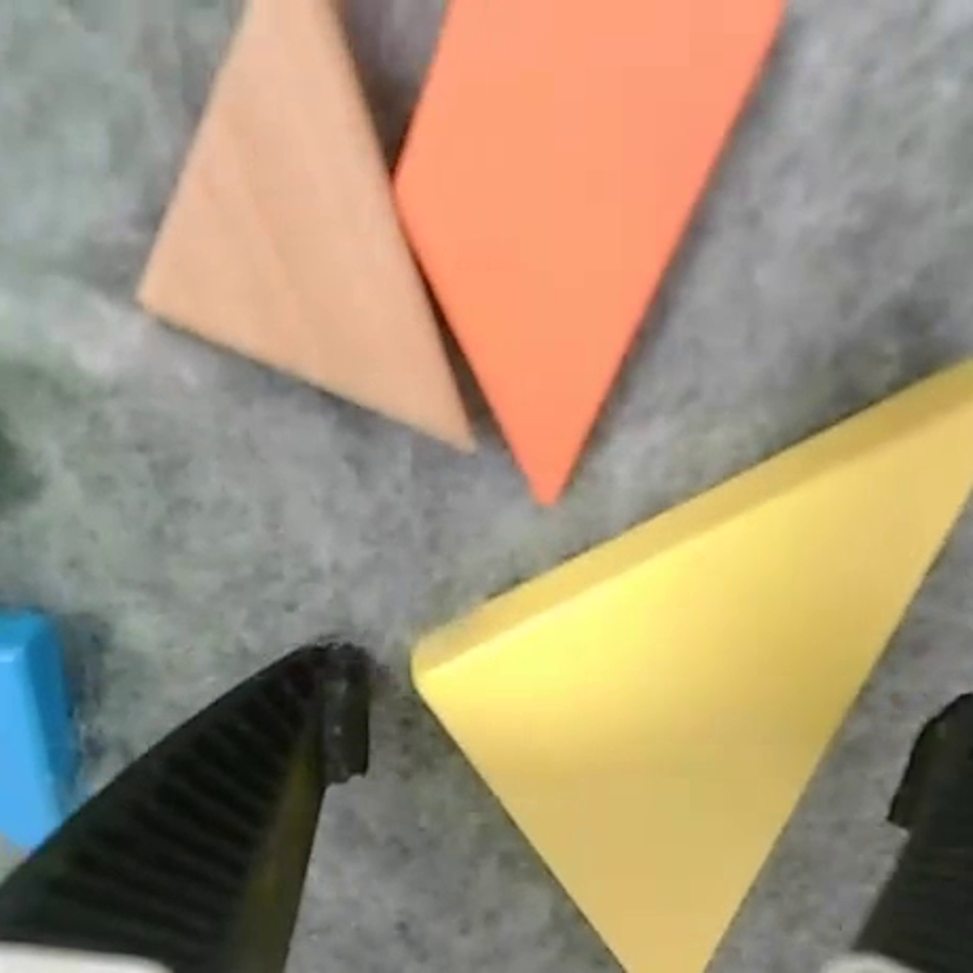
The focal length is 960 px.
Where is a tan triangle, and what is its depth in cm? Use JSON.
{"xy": [280, 259], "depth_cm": 9.5}
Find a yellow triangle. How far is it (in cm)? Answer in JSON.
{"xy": [652, 696], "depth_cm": 12.1}
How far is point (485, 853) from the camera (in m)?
0.15
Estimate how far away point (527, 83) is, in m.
0.09
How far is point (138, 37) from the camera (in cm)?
9.1
